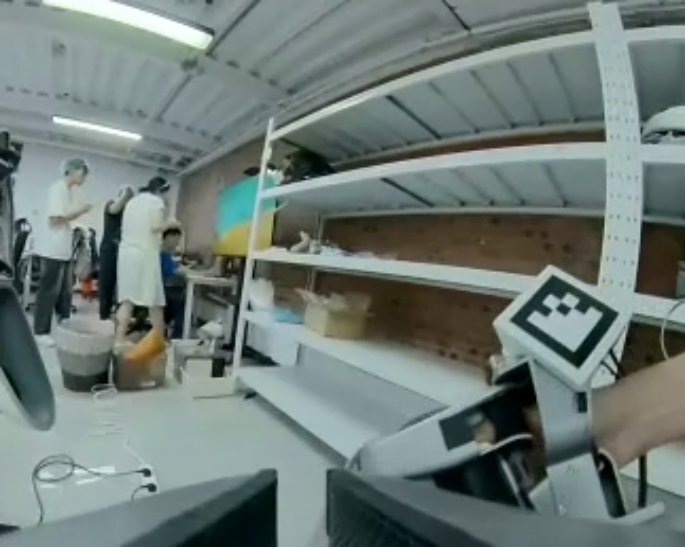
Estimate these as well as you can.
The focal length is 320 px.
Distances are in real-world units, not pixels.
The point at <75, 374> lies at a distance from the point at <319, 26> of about 3.1 m.
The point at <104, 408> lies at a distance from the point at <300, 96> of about 3.1 m.
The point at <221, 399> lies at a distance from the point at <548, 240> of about 2.2 m.
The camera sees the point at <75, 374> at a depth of 1.5 m.
